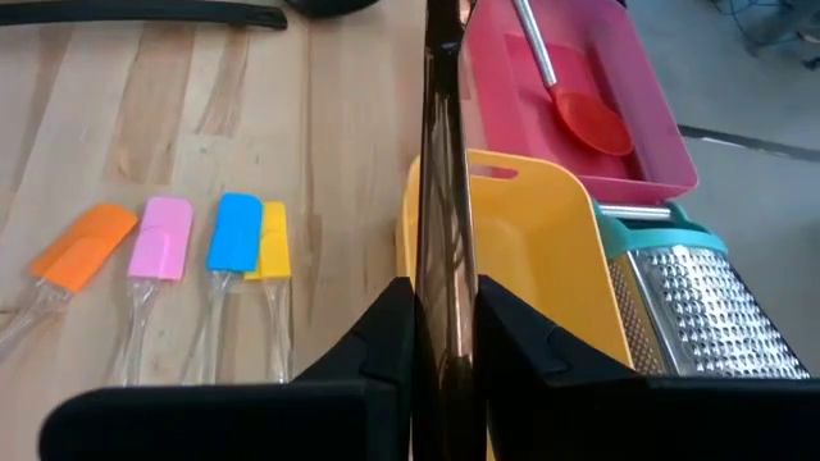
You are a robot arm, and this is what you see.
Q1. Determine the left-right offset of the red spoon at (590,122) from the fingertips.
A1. 0.185 metres right.

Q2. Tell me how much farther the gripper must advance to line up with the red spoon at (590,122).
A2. 0.368 metres.

